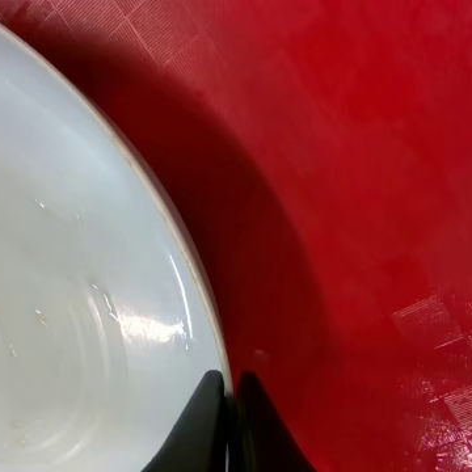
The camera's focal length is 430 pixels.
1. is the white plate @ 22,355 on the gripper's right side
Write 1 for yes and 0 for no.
0
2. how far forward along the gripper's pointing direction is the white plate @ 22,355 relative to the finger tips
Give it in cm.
2.7
